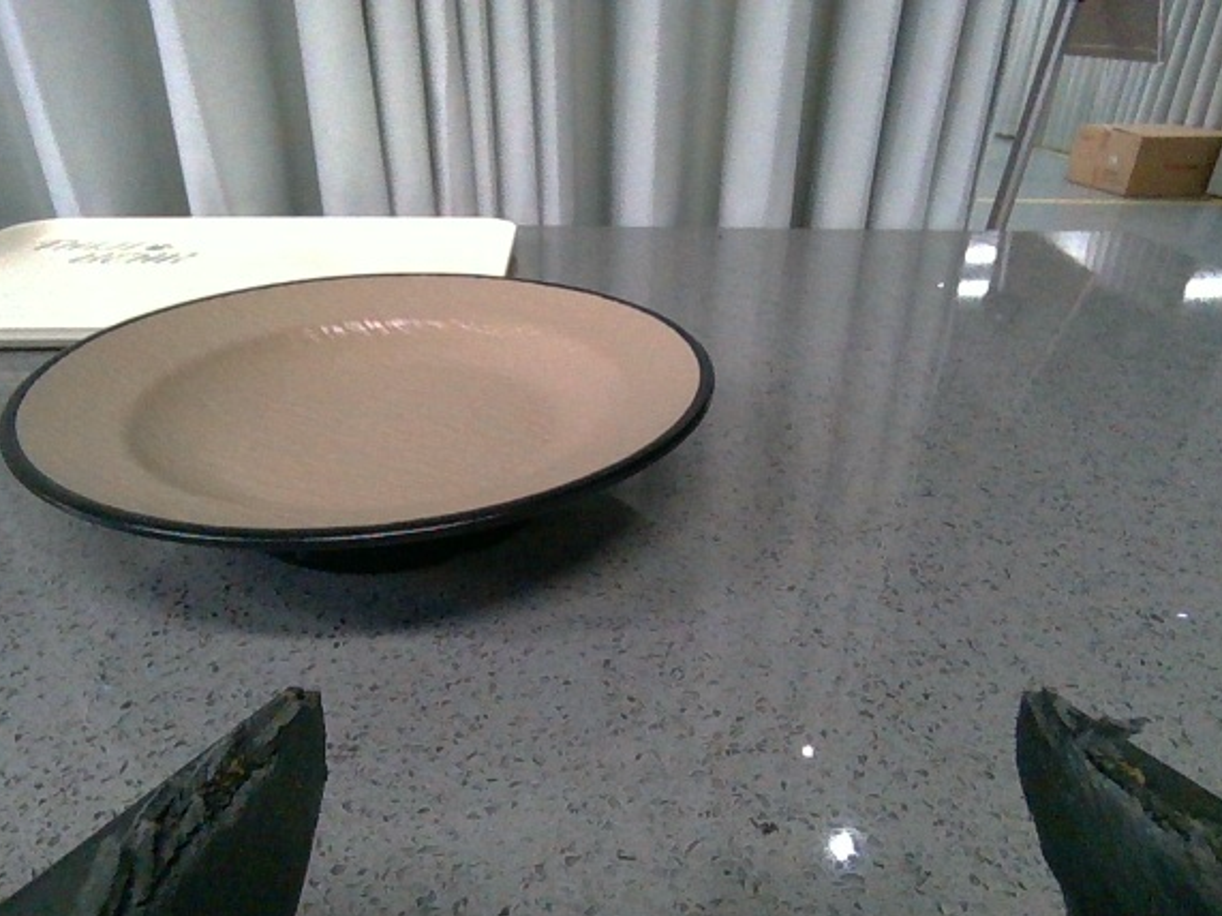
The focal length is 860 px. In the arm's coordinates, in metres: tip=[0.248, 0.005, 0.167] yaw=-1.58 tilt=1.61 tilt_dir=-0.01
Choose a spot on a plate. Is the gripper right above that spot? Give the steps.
Plate: at (358, 394)
Spot straight below the gripper: below the image
Offset right in the image ≈ -0.100 m
Offset up in the image ≈ 0.243 m
Image right, in the arm's axes = (cos(yaw), sin(yaw)) = (cos(-1.58), sin(-1.58)) = (-0.009, -1.000)
Image up, in the arm's axes = (-sin(yaw), cos(yaw)) = (1.000, -0.009)
Move = offset right × image right + offset up × image up = -0.100 × (-0.009, -1.000) + 0.243 × (1.000, -0.009) = (0.244, 0.098) m
Target = tip + move = (0.248, 0.005) + (0.244, 0.098) = (0.492, 0.103) m
Distance to move = √(0.244² + 0.098²) = 0.263 m
Lined up (within 0.02 m)? 0.263 ≥ 0.02, so no
